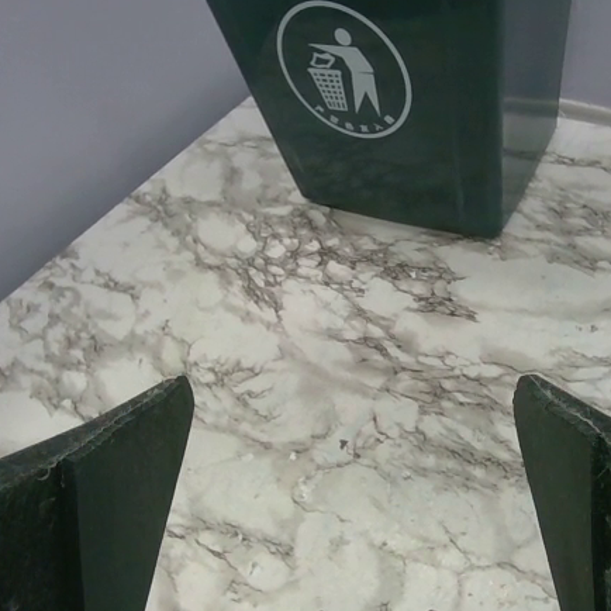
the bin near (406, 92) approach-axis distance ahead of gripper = 36 centimeters.
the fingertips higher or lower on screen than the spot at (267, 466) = Higher.
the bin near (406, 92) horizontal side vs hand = Right.
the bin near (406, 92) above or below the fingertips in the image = Above.
